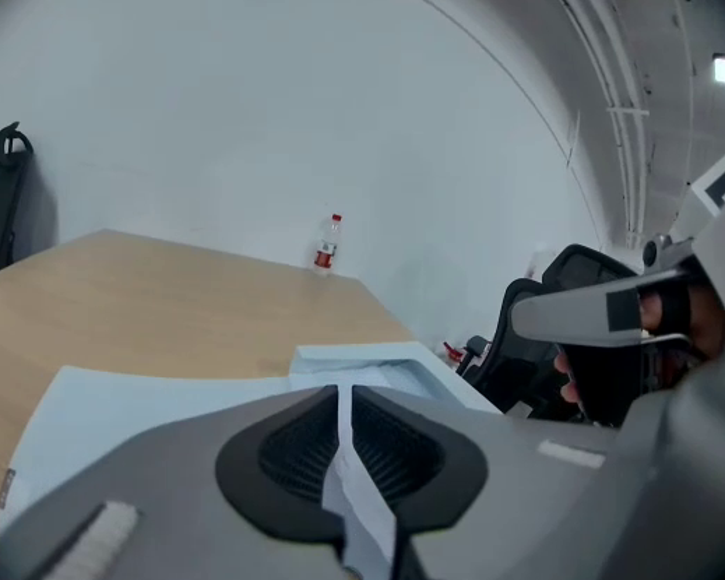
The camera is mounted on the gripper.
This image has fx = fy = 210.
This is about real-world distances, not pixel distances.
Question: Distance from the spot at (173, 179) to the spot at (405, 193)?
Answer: Around 33.4 inches, point to point.

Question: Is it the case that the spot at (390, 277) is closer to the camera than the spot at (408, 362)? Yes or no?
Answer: no

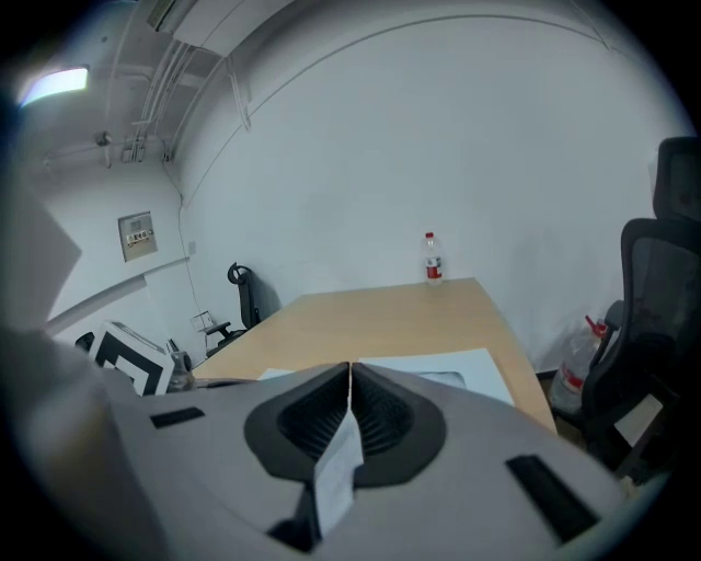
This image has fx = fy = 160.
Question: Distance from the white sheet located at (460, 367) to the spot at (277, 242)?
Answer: Around 43.6 inches, point to point.

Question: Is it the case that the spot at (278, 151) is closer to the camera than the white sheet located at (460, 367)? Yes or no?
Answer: no

